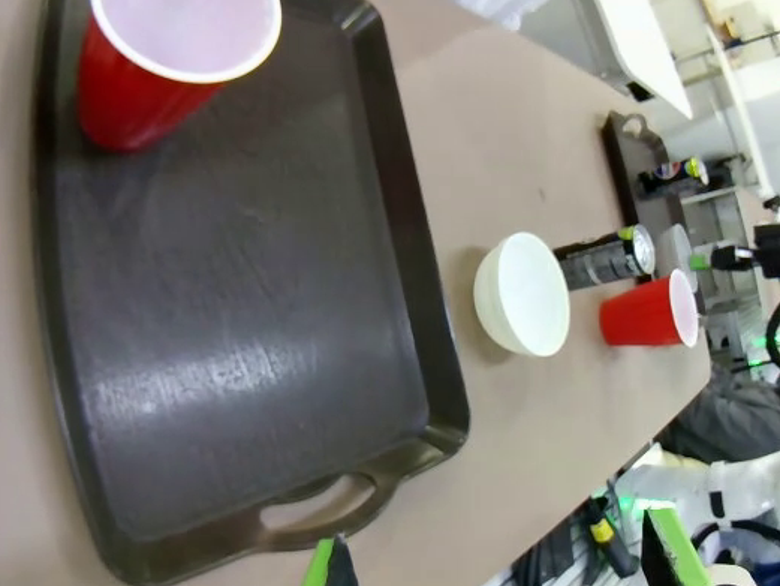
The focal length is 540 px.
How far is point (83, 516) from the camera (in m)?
0.220
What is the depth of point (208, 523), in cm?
28.0
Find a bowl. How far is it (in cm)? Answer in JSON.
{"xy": [523, 306], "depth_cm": 46.9}
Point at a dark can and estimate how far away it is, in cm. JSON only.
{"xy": [616, 257], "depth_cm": 53.4}
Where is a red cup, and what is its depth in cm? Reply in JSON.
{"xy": [656, 313], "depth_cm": 59.8}
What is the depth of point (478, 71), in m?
0.549
